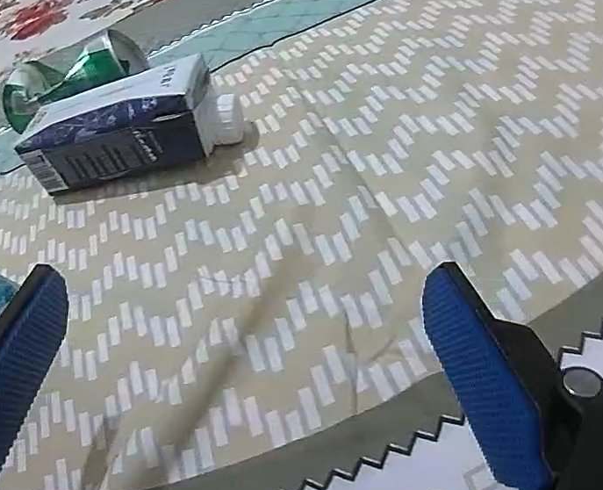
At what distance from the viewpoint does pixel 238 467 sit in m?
0.183

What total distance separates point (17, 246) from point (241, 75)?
18.5 centimetres

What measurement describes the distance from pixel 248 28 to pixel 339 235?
241 mm

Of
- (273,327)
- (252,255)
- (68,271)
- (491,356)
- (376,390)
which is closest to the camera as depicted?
(491,356)

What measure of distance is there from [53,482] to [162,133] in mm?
182

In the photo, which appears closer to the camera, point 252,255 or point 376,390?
point 376,390

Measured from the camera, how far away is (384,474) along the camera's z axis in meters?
0.168

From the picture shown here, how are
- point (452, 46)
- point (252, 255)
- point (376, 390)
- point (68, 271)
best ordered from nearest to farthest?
point (376, 390), point (252, 255), point (68, 271), point (452, 46)

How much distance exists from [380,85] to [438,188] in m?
0.092

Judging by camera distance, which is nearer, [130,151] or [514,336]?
[514,336]

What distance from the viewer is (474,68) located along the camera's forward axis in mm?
283

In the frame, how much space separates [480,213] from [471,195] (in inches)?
0.43

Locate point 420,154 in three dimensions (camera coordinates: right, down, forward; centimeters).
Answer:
(5.8, -4.2, 25.5)

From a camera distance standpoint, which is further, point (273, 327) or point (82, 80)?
point (82, 80)

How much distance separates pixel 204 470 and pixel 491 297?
12.2cm

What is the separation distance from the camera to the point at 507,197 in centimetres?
22.2

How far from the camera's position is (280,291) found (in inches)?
8.84

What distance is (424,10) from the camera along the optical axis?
344 millimetres

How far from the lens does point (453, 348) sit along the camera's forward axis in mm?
110

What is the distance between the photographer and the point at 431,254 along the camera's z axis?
8.47 inches

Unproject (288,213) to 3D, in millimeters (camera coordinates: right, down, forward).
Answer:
(-6, -14, 250)

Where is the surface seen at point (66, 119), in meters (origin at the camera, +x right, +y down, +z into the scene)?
(-0.134, -0.068, 0.282)

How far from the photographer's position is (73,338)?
0.240 metres
